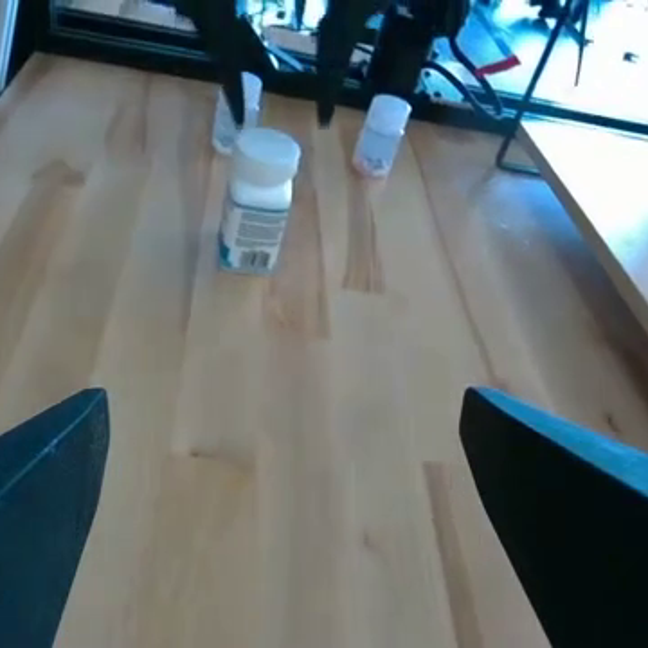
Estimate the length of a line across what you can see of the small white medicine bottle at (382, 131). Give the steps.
Real size: about 6.6 cm
Endpoints: (367, 175), (395, 96)
Apparent size = sqrt((395 - 367)^2 + (175 - 96)^2) = 84 px
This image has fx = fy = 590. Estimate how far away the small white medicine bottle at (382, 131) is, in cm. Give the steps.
Distance = focal length * real size / apparent size = 590 * 6.6 / 84 = 46.4 cm
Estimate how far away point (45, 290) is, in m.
0.35
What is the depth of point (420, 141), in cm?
56.5
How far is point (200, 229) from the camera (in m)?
0.41
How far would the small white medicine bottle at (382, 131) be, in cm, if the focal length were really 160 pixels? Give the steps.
Distance = focal length * real size / apparent size = 160 * 6.6 / 84 = 12.6 cm
